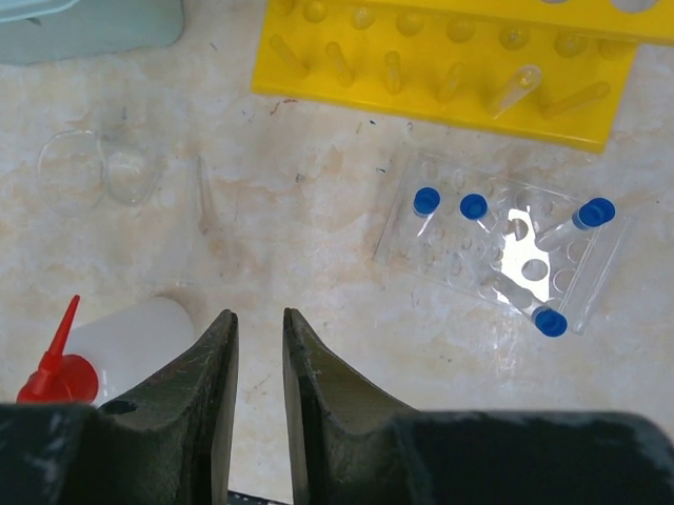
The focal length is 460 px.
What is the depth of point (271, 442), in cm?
37.0
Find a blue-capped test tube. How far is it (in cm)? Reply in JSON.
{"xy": [593, 215], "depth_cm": 21.9}
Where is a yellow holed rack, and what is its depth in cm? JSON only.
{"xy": [522, 78], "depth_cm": 21.5}
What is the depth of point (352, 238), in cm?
33.3
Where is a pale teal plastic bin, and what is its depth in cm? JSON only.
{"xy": [17, 32], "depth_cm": 26.5}
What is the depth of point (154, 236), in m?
0.374
